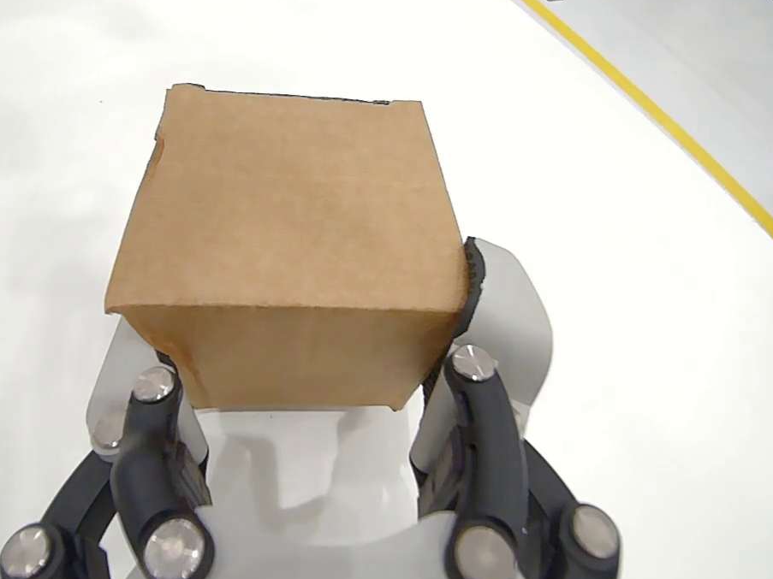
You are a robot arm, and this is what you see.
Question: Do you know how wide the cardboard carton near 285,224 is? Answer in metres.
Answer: 0.080 metres.

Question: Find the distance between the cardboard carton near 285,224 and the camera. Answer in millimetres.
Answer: 100 millimetres.

